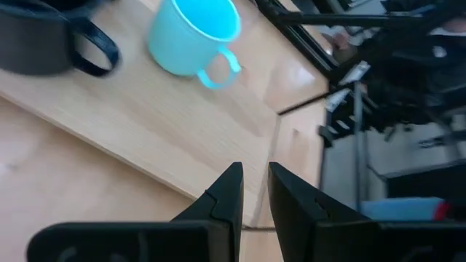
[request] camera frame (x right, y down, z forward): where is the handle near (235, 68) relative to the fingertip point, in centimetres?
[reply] (-0.9, -9.1, 15.3)
